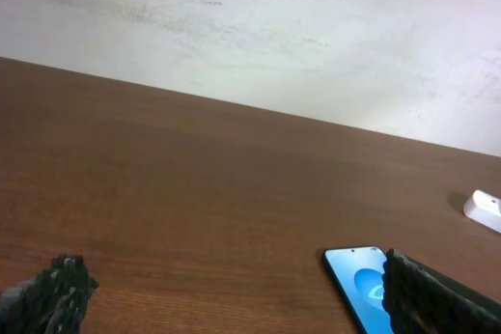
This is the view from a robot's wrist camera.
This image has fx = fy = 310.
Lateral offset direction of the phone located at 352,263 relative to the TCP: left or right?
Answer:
Right.
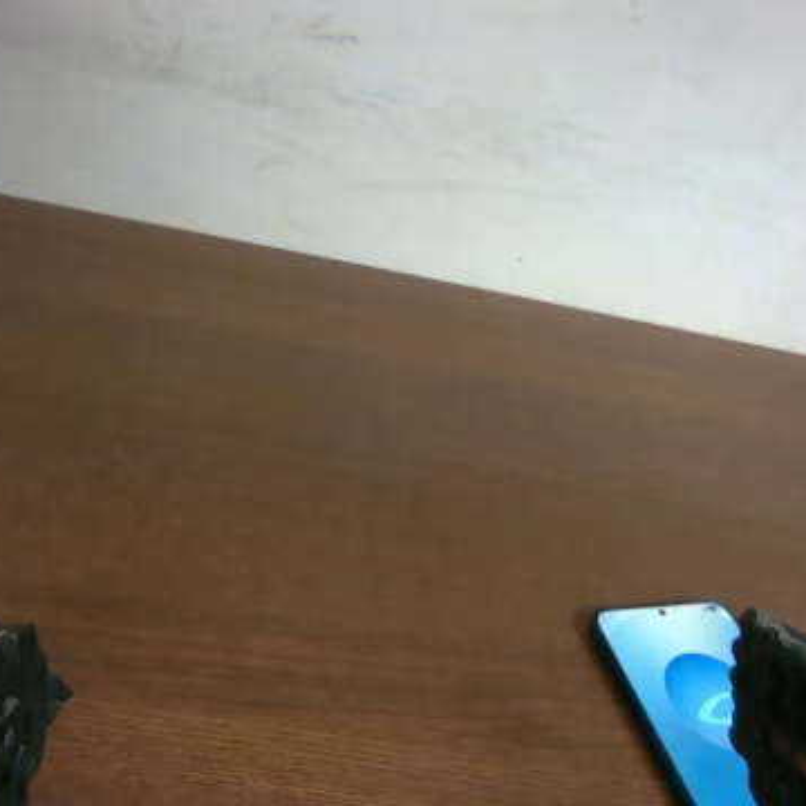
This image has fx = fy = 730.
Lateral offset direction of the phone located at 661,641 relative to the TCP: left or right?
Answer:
Right.
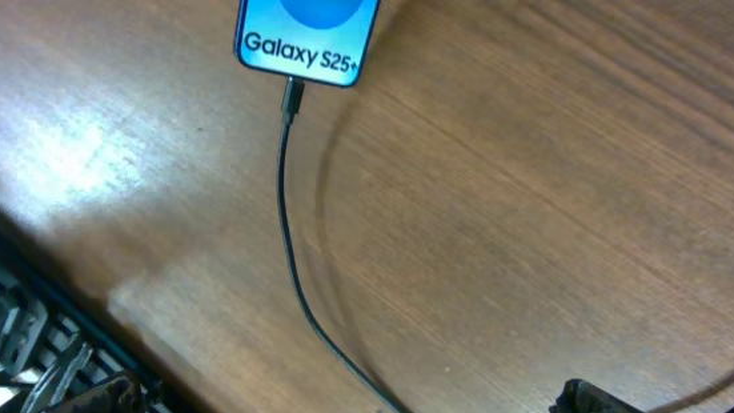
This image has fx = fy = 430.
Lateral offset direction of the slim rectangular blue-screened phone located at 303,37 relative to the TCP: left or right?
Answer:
Left.
